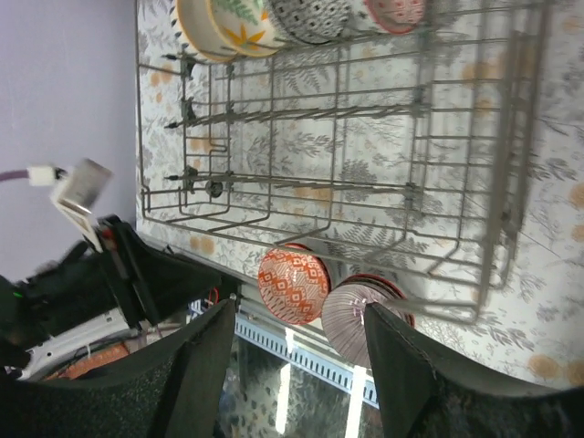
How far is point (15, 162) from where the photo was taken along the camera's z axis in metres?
0.69

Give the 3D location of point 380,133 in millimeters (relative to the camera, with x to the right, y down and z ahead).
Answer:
(94, -106, 412)

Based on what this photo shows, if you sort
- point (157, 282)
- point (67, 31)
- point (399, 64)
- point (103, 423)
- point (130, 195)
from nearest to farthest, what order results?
point (103, 423)
point (157, 282)
point (399, 64)
point (67, 31)
point (130, 195)

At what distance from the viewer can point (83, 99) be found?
0.76 m

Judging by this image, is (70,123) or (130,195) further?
(130,195)

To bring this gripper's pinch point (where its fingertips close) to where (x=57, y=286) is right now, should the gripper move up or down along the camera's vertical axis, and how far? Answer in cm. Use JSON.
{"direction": "down", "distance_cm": 3.1}

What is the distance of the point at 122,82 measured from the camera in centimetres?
79.5

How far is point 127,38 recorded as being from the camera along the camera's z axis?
0.75 meters

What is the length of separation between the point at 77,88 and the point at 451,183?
0.76 m

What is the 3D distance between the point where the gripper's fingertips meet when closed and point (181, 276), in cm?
25.3

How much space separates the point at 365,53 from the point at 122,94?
628 millimetres

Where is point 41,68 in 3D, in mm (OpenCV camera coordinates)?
(-495, -304, 684)

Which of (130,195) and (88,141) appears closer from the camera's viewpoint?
(88,141)

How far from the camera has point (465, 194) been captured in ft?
1.20

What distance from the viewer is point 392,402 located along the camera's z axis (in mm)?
102

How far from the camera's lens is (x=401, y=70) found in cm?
38.6

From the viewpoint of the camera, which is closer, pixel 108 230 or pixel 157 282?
pixel 108 230

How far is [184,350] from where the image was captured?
93mm

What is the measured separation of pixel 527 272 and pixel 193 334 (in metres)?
0.34

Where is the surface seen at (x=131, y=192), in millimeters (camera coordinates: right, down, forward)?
(-418, -86, 902)

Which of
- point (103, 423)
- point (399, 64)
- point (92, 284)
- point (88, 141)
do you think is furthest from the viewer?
point (88, 141)

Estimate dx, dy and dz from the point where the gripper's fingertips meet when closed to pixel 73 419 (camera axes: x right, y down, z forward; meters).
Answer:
(-0.033, 0.010, -0.096)

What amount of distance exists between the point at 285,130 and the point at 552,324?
1.216 ft

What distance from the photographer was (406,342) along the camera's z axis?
0.304ft

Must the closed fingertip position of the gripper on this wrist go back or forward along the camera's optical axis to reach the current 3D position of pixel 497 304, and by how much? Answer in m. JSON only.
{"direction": "forward", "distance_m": 0.207}

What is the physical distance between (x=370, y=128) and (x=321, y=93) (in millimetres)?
81

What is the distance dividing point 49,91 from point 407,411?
866 mm
